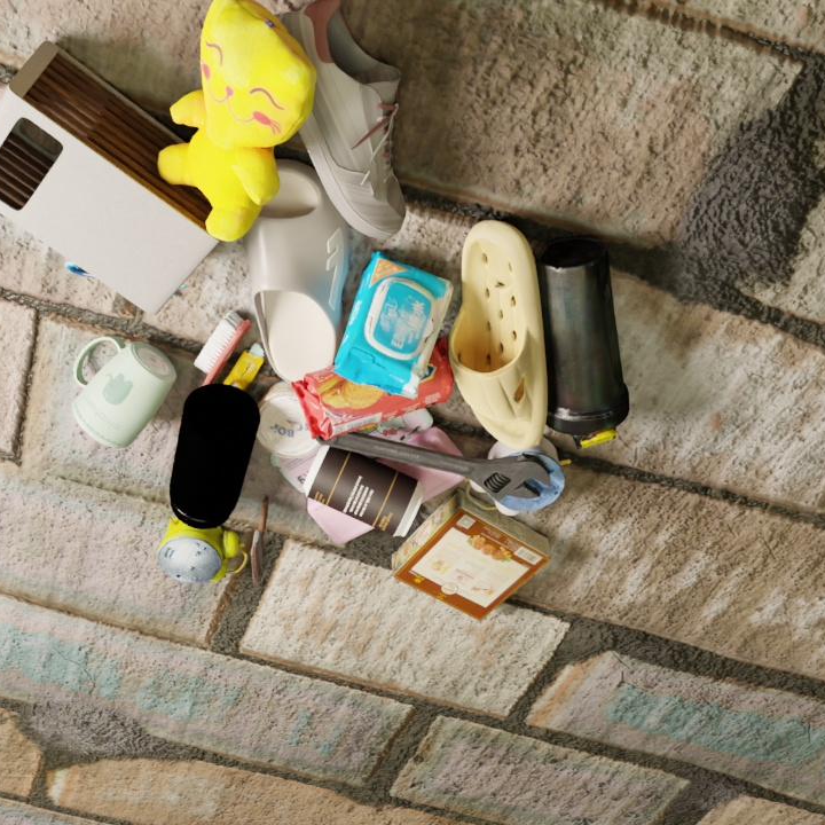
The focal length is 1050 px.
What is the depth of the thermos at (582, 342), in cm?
109.7
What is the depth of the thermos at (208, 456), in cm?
122.7
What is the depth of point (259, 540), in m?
1.258
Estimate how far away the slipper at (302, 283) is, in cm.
109.2
